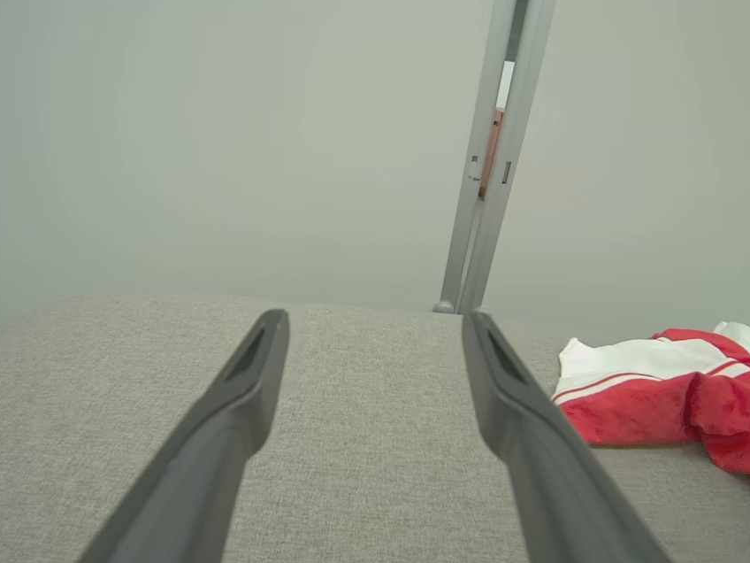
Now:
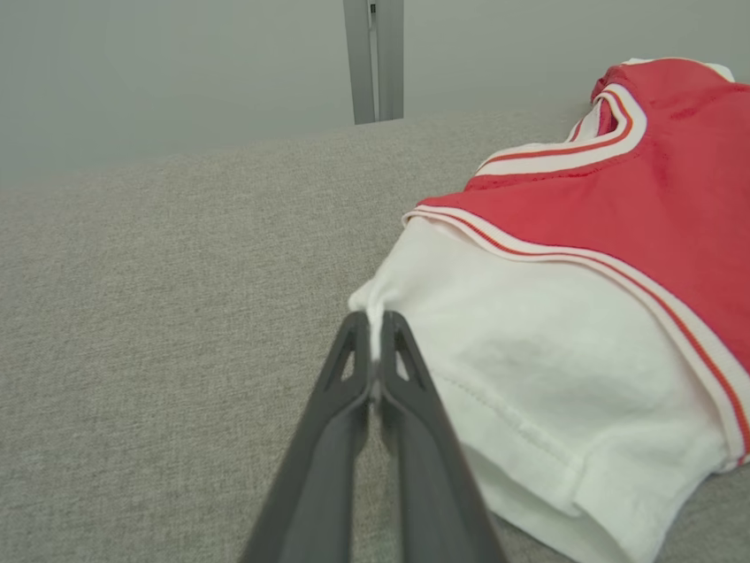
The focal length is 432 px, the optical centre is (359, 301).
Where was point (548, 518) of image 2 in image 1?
out of view
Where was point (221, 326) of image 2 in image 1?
[362, 460]
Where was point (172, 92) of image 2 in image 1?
[308, 243]
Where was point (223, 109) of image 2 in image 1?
[341, 263]
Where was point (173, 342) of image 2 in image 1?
[330, 463]
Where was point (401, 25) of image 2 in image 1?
[496, 237]
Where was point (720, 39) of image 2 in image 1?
out of view
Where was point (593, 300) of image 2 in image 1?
hidden
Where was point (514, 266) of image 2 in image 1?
hidden
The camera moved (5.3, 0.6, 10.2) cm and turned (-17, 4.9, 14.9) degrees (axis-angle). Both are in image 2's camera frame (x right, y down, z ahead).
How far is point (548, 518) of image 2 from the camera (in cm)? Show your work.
Same point in image 1: out of view, so can't triangulate
Estimated depth: about 12.5 cm
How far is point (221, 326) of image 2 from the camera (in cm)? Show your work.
Same point in image 1: (362, 460)
Lens distortion: small
Without the rotation = (362, 460) rotated by (17, -4.9, -14.9) degrees = (348, 325)
Disparity in x = 348 - 221 = 127 px
Pixels from centre = 348 - 359 = -11 px
Depth = (focal length * move right - pixels from centre * move ahead) / disparity = (432 * 5.3 - (-11) * 10.2) / 127 = (2289.6 - (-112.2)) / 127 = 2401.8 / 127 = 18.9 cm
